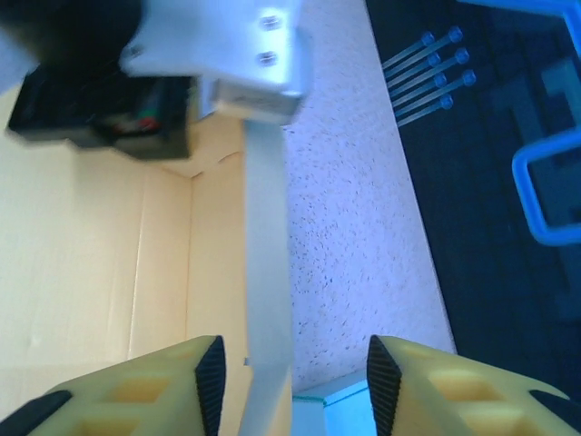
1. which is deeper the pale strip at [269, 273] or point [140, 280]
point [140, 280]
2. Next: point [244, 31] or point [485, 63], which is closer to the camera?
point [244, 31]
3. what depth is point [21, 262] at
~7.9 inches
4. Measure the pale strip at [269, 273] to point [244, 31], straight line.
~4.7 inches
5. how far is point [485, 63] from point [40, 321] in real life
~23.5 inches
6. Am I right that point [134, 234] is closer to the camera than point [40, 321], or not? Return a boolean.
false
7. What is the depth value of point [328, 47]?
~20.0 inches
8. What distance separates point [134, 234] from point [328, 47]?
~15.8 inches
